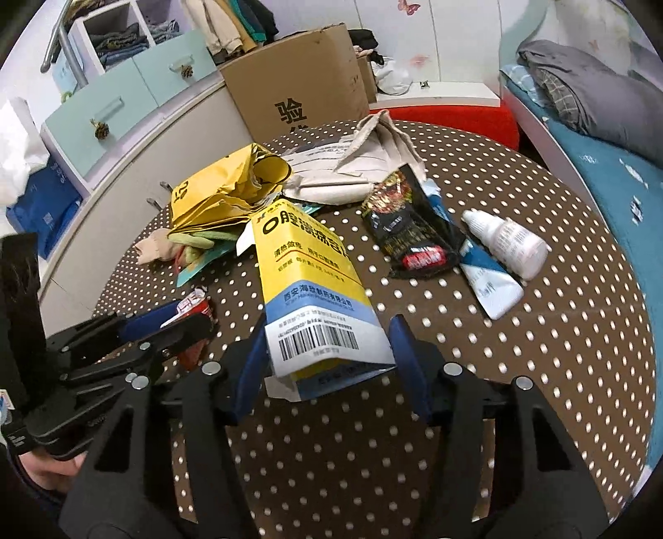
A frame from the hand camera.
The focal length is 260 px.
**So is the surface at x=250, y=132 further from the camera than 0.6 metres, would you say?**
yes

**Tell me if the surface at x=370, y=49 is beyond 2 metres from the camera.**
no

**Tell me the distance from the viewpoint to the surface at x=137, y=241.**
about 0.287 metres

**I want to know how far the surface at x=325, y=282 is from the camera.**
about 0.108 metres

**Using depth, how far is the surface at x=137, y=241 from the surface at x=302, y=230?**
about 0.309 metres

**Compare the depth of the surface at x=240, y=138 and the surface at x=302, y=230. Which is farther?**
the surface at x=240, y=138

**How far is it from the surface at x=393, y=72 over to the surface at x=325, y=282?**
about 1.349 metres

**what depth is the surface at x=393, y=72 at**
about 1.028 metres

